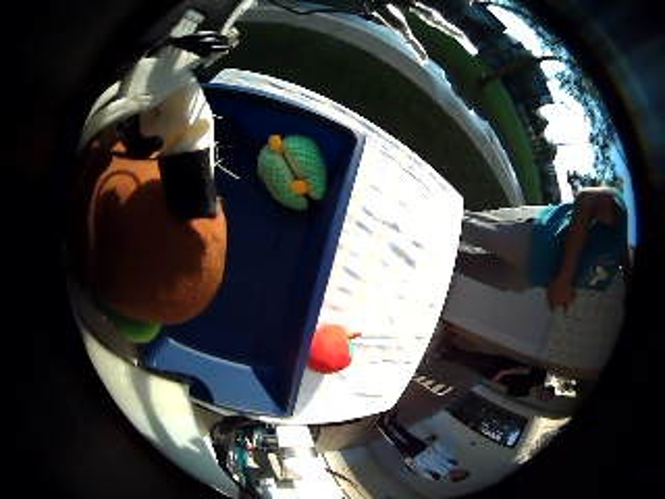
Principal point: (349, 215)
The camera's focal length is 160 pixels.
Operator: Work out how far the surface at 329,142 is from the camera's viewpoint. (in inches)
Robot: 7.1in
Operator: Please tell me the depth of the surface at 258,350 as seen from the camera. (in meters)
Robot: 0.191m
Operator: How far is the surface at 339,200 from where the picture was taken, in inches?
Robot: 6.2in
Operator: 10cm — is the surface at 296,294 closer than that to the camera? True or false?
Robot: False
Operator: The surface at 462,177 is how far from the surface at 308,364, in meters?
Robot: 2.326m
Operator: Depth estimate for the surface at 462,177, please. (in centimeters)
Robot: 167.1cm
